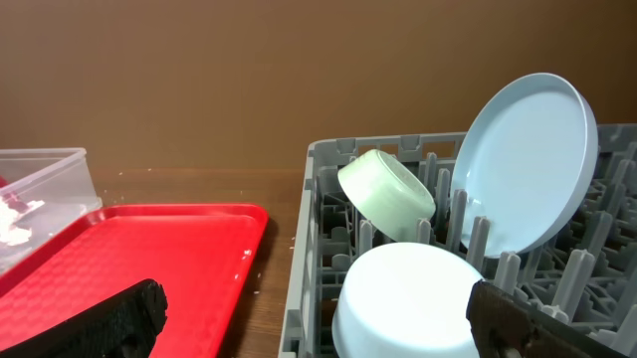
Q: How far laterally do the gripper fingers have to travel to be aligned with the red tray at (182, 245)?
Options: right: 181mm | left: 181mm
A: left: 181mm
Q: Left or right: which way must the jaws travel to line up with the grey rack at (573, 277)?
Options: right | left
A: right
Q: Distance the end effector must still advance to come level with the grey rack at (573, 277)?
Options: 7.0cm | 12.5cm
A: 12.5cm
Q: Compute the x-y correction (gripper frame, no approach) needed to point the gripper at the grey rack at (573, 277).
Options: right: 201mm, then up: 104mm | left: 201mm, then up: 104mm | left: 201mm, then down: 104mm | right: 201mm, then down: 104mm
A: right: 201mm, then down: 104mm
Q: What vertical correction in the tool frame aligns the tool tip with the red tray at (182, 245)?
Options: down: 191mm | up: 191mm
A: down: 191mm
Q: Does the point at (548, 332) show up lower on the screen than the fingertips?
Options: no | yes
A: yes
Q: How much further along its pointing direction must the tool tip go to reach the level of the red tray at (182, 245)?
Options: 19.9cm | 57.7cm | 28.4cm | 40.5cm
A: 28.4cm
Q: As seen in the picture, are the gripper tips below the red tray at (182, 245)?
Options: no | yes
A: yes
